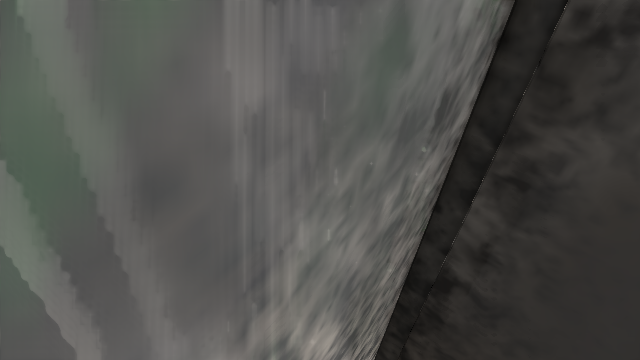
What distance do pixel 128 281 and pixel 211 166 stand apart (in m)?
0.039

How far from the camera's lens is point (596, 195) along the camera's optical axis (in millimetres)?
388

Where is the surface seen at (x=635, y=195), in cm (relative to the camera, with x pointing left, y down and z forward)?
(-27.1, 1.3, 36.8)

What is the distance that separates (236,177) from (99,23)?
0.068 metres

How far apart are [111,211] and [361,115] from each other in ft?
0.418

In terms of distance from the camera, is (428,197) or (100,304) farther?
(428,197)

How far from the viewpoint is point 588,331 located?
0.472m

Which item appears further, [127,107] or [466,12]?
[466,12]

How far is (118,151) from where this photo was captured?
0.096m

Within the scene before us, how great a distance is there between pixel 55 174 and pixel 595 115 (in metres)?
0.391

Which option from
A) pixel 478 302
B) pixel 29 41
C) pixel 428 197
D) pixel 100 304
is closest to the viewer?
pixel 29 41

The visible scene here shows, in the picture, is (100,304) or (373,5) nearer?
(100,304)

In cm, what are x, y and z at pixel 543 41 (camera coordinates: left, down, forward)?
(-19.1, -11.8, 36.6)

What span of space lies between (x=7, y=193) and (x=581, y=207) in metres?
0.444

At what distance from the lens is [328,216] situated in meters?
0.230

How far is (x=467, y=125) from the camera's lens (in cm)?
45.1

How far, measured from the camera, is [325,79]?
0.516ft

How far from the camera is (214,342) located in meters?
0.185

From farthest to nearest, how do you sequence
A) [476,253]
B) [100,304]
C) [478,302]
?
1. [478,302]
2. [476,253]
3. [100,304]

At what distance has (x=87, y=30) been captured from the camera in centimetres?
7.7

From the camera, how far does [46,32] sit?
7.2cm

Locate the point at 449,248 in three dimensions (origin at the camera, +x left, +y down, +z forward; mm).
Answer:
(-170, 90, 561)

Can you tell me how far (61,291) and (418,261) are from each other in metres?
0.556
